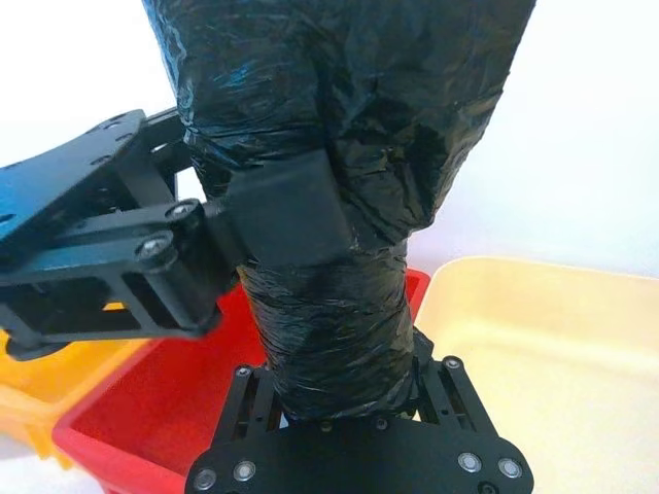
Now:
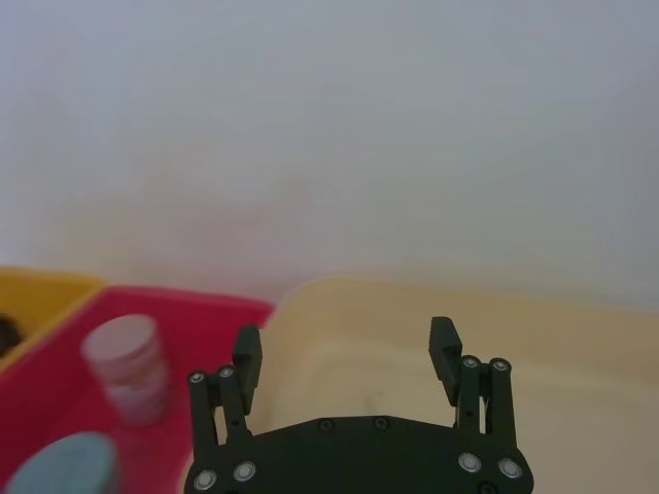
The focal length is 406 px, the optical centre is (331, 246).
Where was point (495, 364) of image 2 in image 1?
on the gripper
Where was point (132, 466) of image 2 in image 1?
hidden
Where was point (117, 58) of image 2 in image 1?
hidden
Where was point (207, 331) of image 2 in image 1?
hidden
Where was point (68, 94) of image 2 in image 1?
hidden
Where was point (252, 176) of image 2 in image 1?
hidden
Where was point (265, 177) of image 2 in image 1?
hidden
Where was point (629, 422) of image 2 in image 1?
out of view
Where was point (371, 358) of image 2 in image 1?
[512, 341]
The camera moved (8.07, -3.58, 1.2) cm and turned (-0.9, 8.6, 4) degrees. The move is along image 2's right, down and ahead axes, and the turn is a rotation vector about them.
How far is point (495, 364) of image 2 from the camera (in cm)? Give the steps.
Match in image 1: it moves with the camera, so can't triangulate
Depth by eye ≈ 14.8 cm
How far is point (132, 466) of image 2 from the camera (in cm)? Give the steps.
Match in image 1: hidden, so can't triangulate
Depth by eye ≈ 30.4 cm
